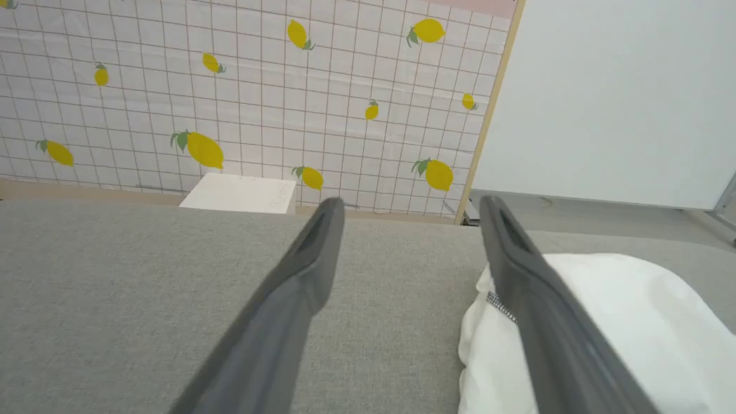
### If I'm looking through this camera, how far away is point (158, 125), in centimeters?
82.0 cm.

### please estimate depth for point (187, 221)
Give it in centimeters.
37.5 cm.

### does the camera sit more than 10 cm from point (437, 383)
Yep.

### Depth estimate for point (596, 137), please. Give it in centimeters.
107.0 cm.

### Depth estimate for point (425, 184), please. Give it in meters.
0.931 m.

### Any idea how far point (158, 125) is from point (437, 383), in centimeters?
84.8 cm.

